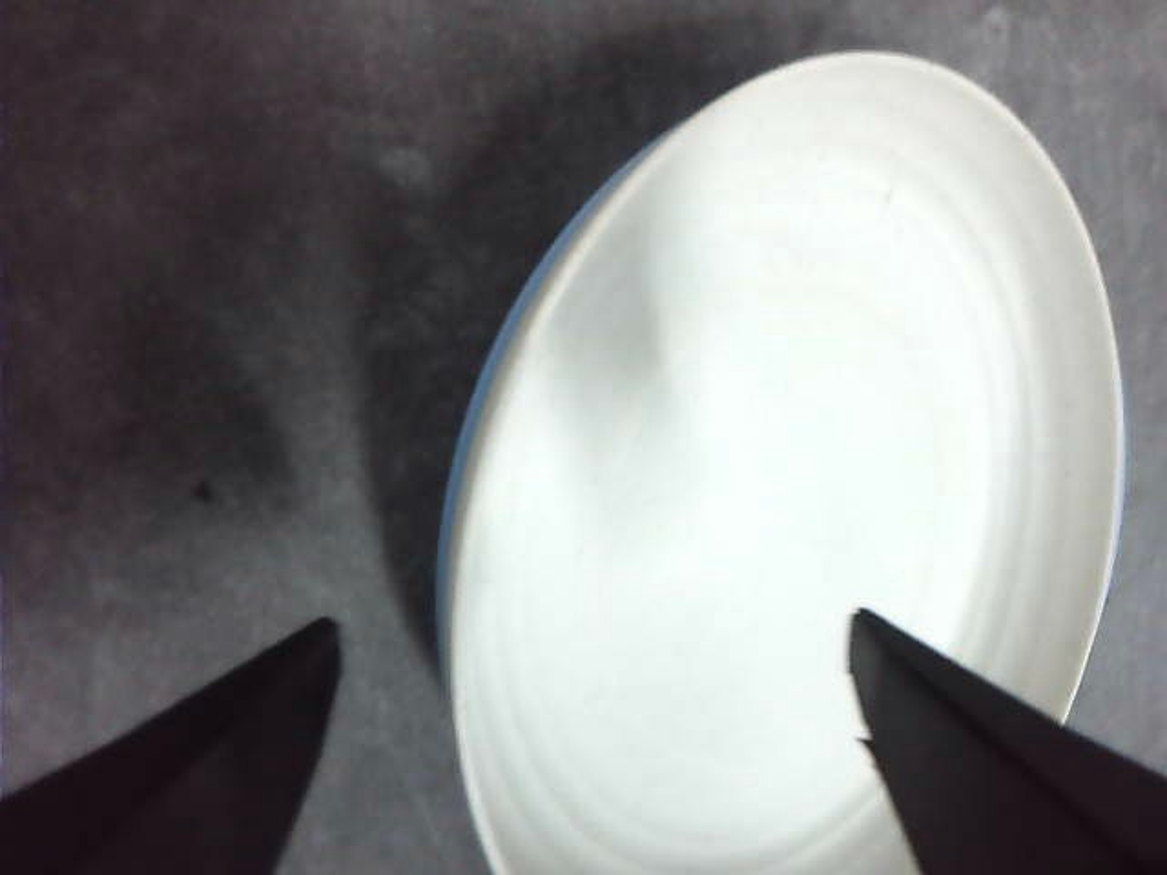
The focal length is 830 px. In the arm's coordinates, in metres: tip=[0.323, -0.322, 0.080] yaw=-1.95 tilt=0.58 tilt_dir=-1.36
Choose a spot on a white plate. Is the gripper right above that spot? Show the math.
White plate: at (784, 474)
Where the gripper would land: (498, 582)
Offset right in the picture ≈ 0.075 m
Offset up in the picture ≈ 0.017 m
Picture right, in the arm's axes = (cos(yaw), sin(yaw)) = (cos(-1.95), sin(-1.95)) = (-0.370, -0.929)
Picture up, in the arm's axes = (-sin(yaw), cos(yaw)) = (0.929, -0.370)
Move = offset right * picture right + offset up * picture up = 0.075 * (-0.370, -0.929) + 0.017 * (0.929, -0.370) = (-0.012, -0.076) m
New position = tip + move = (0.323, -0.322) + (-0.012, -0.076) = (0.311, -0.398) m
Distance to move = sqrt((-0.012)^2 + (-0.076)^2) = 0.077 m
Lined up (within 0.02 m)? 0.077 >= 0.02, so no
